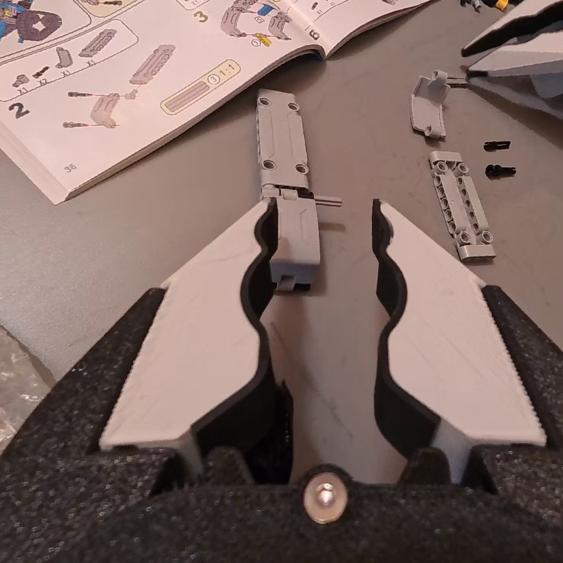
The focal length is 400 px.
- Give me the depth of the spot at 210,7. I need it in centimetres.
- about 21.0 centimetres
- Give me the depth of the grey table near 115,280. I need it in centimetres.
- about 17.4 centimetres
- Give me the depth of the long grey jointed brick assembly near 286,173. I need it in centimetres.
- about 18.9 centimetres
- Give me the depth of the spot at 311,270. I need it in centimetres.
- about 17.3 centimetres
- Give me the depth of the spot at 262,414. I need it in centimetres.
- about 7.7 centimetres
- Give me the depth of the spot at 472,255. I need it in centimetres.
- about 21.0 centimetres
